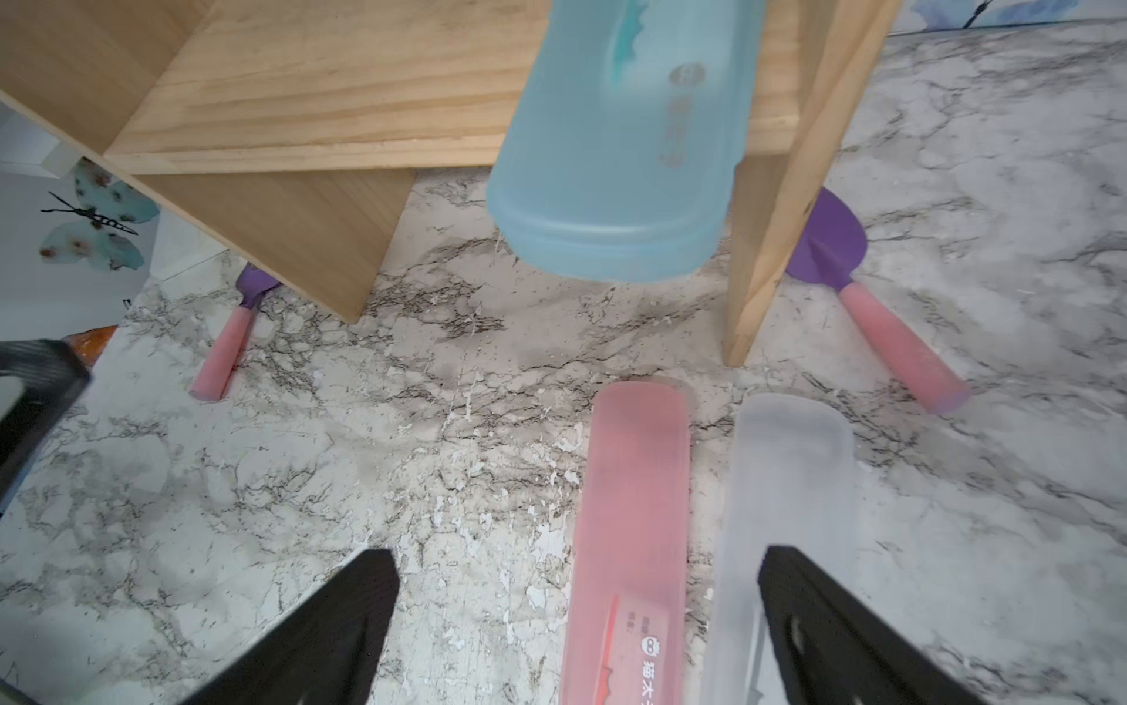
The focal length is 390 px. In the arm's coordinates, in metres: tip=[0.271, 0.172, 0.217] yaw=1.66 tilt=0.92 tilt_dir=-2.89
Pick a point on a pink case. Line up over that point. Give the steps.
Pink case: pixel (624, 644)
Spot straight below the gripper: (629, 560)
Offset right in the image ≈ -0.007 m
Offset up in the image ≈ -0.046 m
Image right, in the arm's axes = (cos(yaw), sin(yaw)) = (cos(1.66), sin(1.66)) = (-0.089, 0.996)
Image up, in the arm's axes = (-sin(yaw), cos(yaw)) = (-0.996, -0.089)
Move = offset right · image right + offset up · image up = -0.007 · (-0.089, 0.996) + (-0.046) · (-0.996, -0.089) = (0.046, -0.003) m
New position = tip + move = (0.271, 0.172) + (0.046, -0.003) = (0.317, 0.169) m
Length of the move = √(0.046² + (-0.003)²) = 0.046 m
Lined up to begin with (within 0.02 m)? 0.046 ≥ 0.02, so no
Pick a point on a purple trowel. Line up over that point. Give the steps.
Purple trowel: pixel (831, 248)
Spot straight below the gripper: (629, 560)
Offset right in the image ≈ 0.181 m
Offset up in the image ≈ 0.222 m
Image right, in the arm's axes = (cos(yaw), sin(yaw)) = (cos(1.66), sin(1.66)) = (-0.089, 0.996)
Image up, in the arm's axes = (-sin(yaw), cos(yaw)) = (-0.996, -0.089)
Move = offset right · image right + offset up · image up = 0.181 · (-0.089, 0.996) + 0.222 · (-0.996, -0.089) = (-0.237, 0.161) m
New position = tip + move = (0.271, 0.172) + (-0.237, 0.161) = (0.034, 0.333) m
Length of the move = √((-0.237)² + 0.161²) = 0.287 m
Lined up to begin with (within 0.02 m)? 0.287 ≥ 0.02, so no
